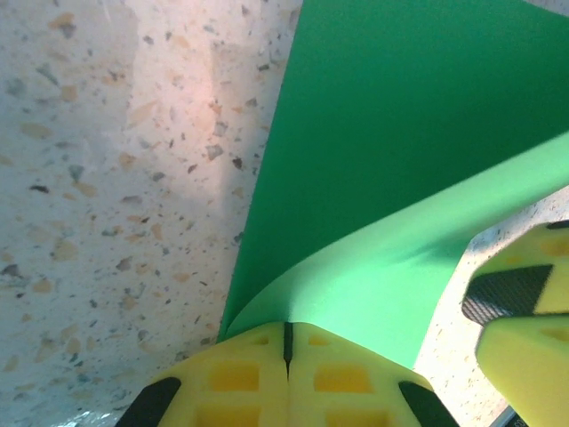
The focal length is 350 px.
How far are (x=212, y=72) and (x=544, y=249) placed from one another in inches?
4.25

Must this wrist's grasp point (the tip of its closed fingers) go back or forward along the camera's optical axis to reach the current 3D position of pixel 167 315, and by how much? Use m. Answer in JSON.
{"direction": "back", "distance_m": 0.020}

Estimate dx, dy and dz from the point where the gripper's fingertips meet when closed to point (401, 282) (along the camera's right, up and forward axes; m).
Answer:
(0.039, 0.011, 0.025)

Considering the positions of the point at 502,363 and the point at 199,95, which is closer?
the point at 199,95

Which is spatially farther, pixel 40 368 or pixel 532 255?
pixel 532 255

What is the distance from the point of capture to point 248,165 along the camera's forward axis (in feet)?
0.236

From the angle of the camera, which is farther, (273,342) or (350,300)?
(350,300)

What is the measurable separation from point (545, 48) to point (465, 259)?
0.261 feet

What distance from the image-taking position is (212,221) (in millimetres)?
72

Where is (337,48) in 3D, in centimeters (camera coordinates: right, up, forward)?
(1.1, 3.5, 7.3)

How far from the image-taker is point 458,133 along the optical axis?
0.104m

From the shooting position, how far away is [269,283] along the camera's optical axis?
85 mm

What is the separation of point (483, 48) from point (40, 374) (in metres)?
0.132

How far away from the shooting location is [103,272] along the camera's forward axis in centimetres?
6.2

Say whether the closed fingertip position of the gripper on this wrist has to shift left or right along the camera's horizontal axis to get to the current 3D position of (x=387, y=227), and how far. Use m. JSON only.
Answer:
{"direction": "right", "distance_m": 0.028}

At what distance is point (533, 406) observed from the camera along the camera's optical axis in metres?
0.078

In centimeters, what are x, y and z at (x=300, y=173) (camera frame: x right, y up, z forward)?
(0.4, 0.9, 7.9)

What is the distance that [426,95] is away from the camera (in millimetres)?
92

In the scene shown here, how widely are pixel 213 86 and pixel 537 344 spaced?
0.286 ft

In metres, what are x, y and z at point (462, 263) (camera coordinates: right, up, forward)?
(0.074, -0.021, 0.142)

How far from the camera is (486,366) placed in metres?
0.087

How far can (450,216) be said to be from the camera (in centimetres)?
11.2

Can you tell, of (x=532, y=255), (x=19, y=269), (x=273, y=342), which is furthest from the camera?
(x=532, y=255)

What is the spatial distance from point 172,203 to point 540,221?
18.9cm

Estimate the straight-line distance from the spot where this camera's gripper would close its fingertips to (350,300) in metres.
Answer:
0.024

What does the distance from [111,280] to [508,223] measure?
0.161 metres

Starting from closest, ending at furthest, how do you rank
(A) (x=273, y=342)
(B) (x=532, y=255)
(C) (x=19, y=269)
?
(C) (x=19, y=269)
(A) (x=273, y=342)
(B) (x=532, y=255)
